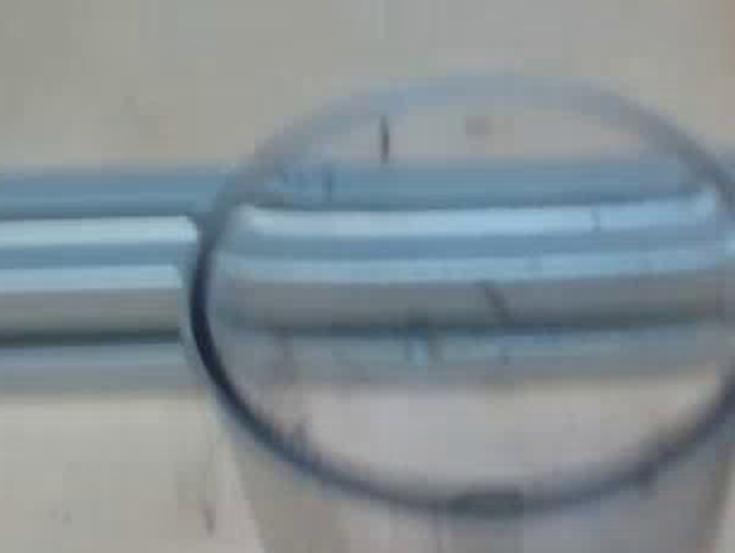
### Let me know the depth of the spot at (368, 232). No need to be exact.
Approximately 0.25 meters.

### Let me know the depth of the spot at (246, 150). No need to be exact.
Approximately 0.32 meters.

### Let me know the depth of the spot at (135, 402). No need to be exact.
Approximately 0.27 meters.

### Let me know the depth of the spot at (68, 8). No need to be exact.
Approximately 0.36 meters.

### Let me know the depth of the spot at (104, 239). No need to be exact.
Approximately 0.26 meters.

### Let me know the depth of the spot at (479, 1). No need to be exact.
Approximately 0.35 meters.

